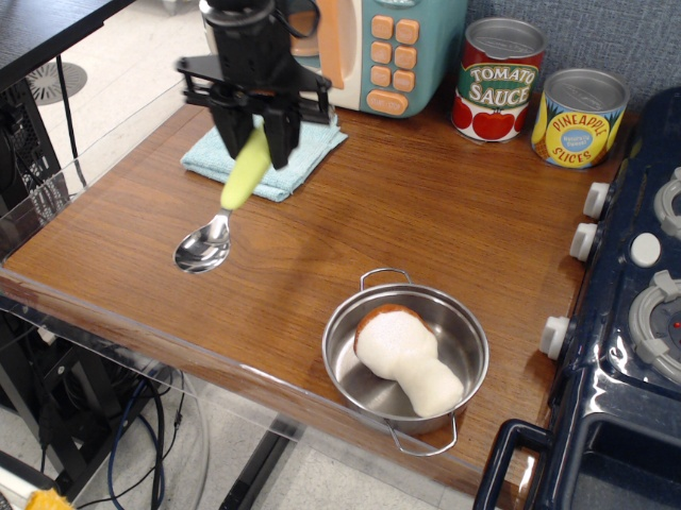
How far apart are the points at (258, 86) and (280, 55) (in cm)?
2.7
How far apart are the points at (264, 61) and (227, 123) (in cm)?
5.7
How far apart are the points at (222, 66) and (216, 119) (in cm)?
4.2
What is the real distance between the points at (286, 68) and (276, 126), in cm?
3.6
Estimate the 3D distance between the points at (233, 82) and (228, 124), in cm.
3.4
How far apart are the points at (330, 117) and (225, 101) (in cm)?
6.8
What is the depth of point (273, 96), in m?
0.41
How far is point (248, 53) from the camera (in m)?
0.37
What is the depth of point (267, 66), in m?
0.38
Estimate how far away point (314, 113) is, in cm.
39.8
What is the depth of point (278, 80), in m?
0.39
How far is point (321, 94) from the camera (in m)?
0.38
